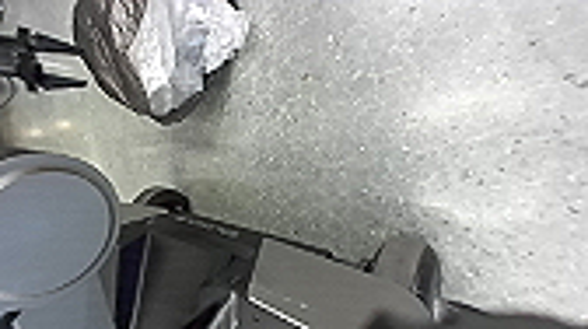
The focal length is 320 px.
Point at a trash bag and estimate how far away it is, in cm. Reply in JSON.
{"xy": [159, 43], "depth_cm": 53.8}
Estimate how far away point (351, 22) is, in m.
0.517
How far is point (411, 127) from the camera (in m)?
0.478
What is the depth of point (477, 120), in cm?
43.0
